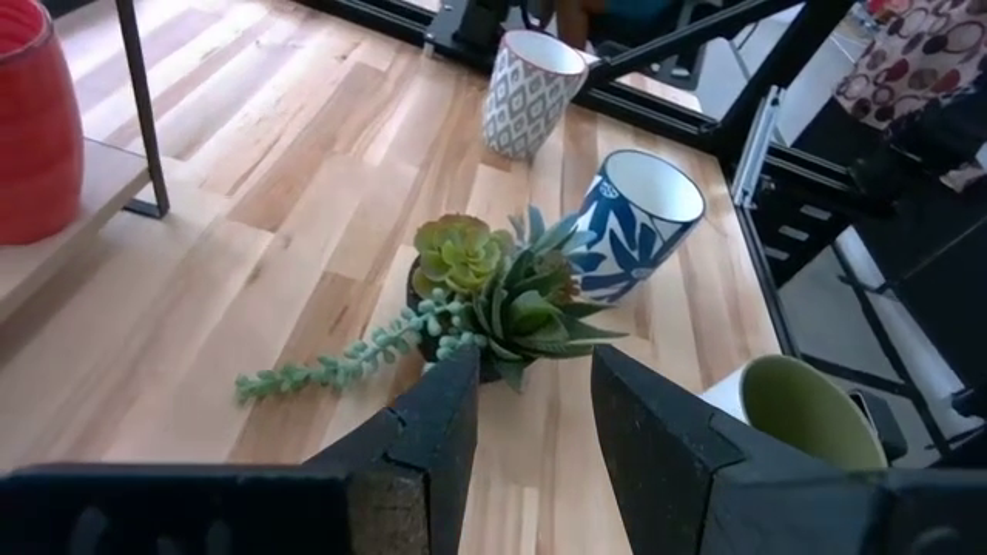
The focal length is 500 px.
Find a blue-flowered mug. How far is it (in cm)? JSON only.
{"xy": [633, 224], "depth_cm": 35.5}
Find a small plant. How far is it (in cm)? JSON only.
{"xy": [494, 301], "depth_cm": 26.7}
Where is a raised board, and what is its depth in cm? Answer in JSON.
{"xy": [105, 184], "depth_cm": 29.6}
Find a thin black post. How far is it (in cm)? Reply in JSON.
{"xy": [142, 107], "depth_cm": 29.0}
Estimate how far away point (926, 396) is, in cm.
187.5
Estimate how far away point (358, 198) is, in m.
0.421
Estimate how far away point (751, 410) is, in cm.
33.2
